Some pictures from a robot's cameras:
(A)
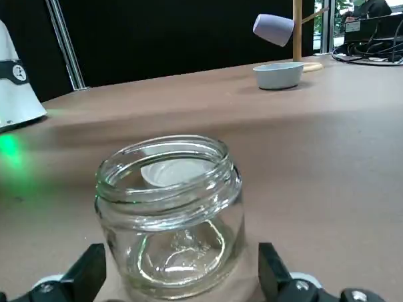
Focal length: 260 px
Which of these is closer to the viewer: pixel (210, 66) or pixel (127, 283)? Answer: pixel (127, 283)
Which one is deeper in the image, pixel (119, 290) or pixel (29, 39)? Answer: pixel (29, 39)
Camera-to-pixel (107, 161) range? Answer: 16.1 cm
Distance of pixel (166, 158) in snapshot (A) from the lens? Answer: 17.0 cm
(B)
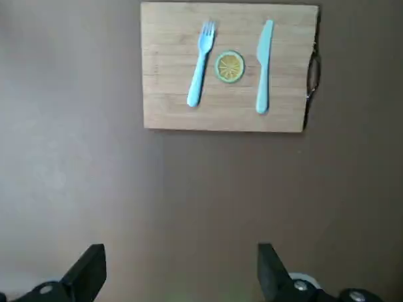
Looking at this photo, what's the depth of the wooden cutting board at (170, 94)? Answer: 52.5 cm
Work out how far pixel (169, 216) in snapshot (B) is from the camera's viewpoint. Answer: 60.9 cm
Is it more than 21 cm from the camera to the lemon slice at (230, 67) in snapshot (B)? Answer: yes
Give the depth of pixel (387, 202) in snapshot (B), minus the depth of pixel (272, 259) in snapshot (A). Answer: 47.0 cm
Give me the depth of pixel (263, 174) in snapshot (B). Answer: 57.8 cm
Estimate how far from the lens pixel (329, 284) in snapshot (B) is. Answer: 64.5 cm
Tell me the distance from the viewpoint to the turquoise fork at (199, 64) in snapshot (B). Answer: 50.6 cm
